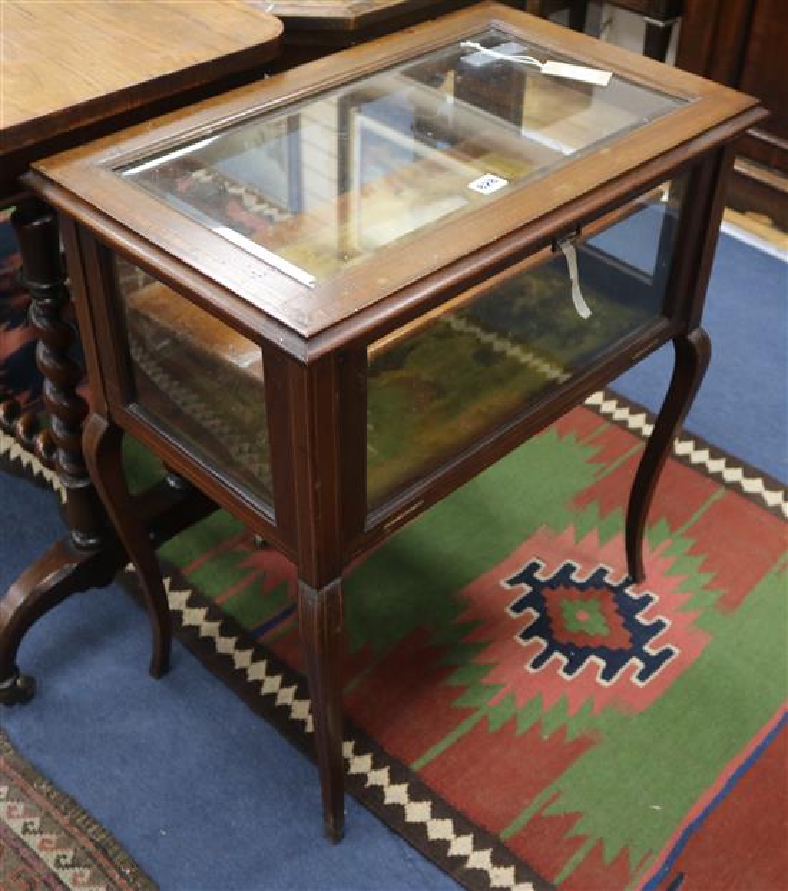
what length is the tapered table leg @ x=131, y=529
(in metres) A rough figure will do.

0.3 meters

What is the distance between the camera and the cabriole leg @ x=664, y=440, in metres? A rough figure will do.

2.3 meters

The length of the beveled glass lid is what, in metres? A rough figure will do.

0.6 meters

